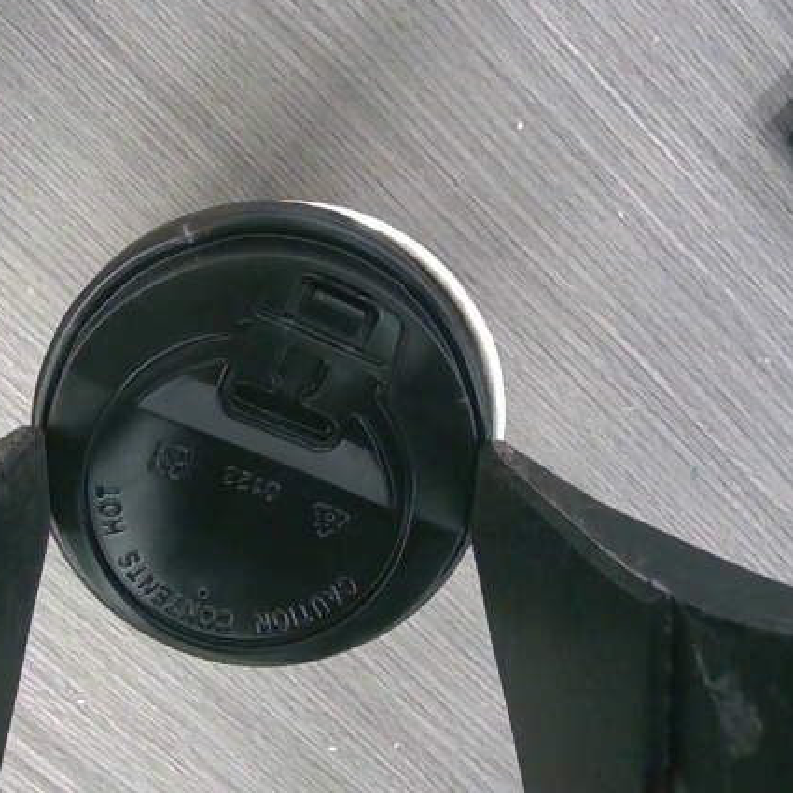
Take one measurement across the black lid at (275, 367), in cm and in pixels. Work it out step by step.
Real size ~ 8.5 cm
Edge pixels: (208, 655), (313, 206)
Size in pixels = sqrt((313 - 208)**2 + (655 - 206)**2) = 461 px
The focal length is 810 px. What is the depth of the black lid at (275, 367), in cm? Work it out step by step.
Distance = focal length * real size / size in pixels = 810 * 8.5 / 461 = 14.9 cm
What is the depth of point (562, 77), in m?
0.254
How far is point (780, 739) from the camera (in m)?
0.058
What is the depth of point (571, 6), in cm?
25.0
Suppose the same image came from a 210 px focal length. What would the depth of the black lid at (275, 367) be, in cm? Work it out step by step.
Distance = focal length * real size / size in pixels = 210 * 8.5 / 461 = 3.9 cm
